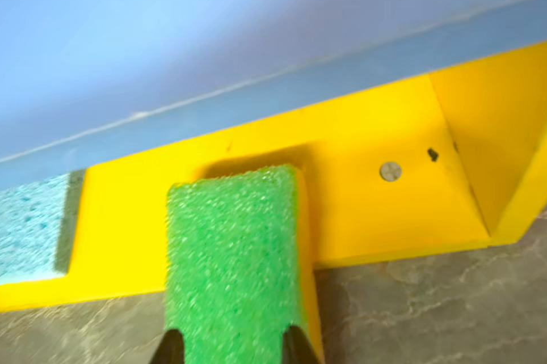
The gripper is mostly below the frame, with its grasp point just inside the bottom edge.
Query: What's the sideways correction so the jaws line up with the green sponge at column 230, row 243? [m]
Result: right: 0.005 metres
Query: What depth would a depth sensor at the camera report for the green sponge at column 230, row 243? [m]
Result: 0.179 metres
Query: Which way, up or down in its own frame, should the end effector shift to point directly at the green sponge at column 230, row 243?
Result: down
